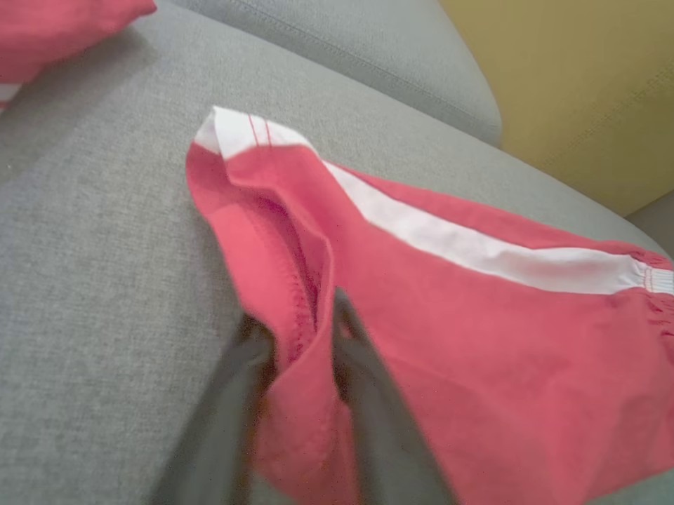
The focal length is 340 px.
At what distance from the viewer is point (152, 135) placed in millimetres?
159

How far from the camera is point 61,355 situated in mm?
96

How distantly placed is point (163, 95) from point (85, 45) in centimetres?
4.1

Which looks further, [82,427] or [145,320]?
[145,320]

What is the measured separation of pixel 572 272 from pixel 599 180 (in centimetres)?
51.6

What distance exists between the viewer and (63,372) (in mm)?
95

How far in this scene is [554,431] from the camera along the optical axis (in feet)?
0.514

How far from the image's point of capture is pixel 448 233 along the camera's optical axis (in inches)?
8.05

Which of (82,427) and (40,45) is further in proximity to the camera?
(40,45)

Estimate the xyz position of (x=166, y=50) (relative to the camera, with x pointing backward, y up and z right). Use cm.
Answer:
(-20.3, 12.5, -10.5)

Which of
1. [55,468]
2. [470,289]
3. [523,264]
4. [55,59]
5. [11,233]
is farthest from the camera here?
[523,264]

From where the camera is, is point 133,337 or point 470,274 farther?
point 470,274

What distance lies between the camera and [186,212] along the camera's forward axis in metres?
0.145

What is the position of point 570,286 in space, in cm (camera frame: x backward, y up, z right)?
(-23.0, -2.2, 14.7)

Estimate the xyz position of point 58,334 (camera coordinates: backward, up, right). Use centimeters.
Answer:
(-9.9, -2.6, -8.9)

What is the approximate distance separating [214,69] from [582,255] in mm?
263

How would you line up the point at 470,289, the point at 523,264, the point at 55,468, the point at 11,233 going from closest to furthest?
the point at 55,468, the point at 11,233, the point at 470,289, the point at 523,264

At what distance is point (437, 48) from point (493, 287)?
505 mm

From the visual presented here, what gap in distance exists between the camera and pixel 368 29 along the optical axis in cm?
48.4

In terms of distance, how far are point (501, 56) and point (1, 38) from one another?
0.822 meters

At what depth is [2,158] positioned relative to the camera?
0.384 ft

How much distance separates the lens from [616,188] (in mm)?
647

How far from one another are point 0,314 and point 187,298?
0.058m
